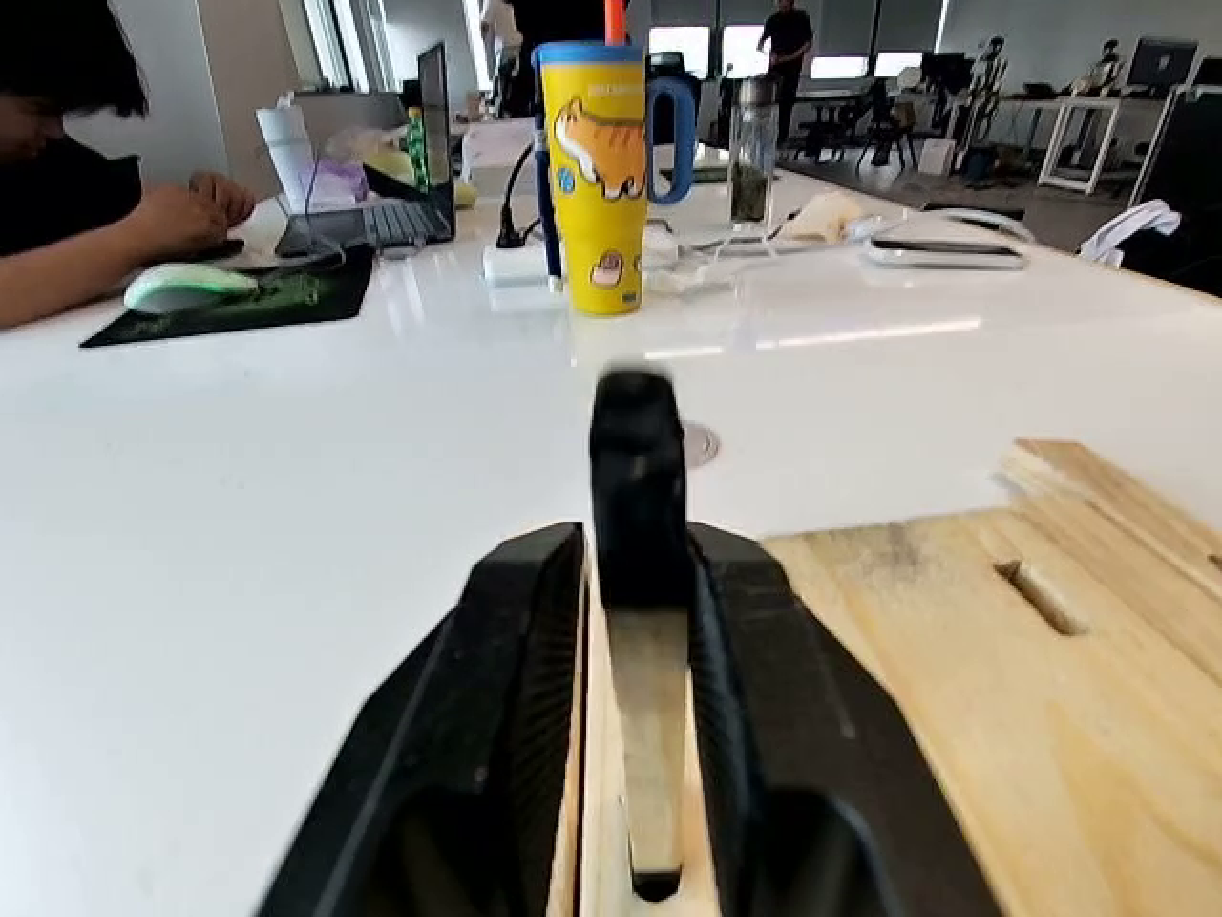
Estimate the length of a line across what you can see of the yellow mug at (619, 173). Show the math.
True size ≈ 13.5 cm
Edge pixels: (550, 183), (692, 164)
Apparent size = √((692 - 550)² + (183 - 164)²) = 143 px
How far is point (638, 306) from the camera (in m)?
0.560
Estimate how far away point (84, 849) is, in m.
0.162
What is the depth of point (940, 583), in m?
0.204
